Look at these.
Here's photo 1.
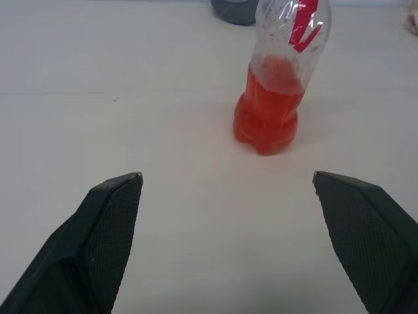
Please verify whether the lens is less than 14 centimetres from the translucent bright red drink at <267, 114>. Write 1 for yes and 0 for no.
0
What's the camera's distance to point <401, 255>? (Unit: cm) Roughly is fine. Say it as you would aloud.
Six centimetres
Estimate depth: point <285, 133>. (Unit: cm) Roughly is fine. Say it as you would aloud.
Twenty-four centimetres
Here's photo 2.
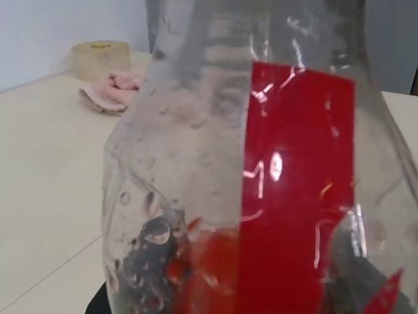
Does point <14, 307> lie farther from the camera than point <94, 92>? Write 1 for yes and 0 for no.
0
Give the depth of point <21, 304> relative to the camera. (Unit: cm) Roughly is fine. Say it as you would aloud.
Twenty-six centimetres
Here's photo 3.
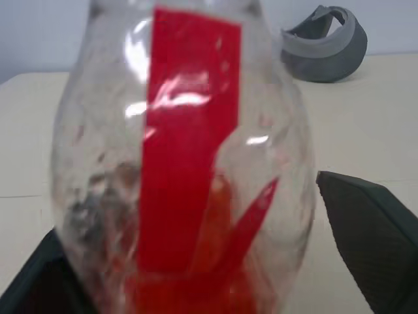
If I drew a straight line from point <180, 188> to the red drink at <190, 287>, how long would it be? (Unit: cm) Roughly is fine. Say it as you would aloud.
Three centimetres
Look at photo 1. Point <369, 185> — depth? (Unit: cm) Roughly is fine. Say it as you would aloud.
Eight centimetres
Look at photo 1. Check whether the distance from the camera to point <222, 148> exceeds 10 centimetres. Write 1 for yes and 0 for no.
1
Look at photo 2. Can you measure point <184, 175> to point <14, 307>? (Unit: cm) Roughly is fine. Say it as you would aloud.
Twenty-two centimetres
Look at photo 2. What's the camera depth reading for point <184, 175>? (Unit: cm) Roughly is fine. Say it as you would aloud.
Ten centimetres
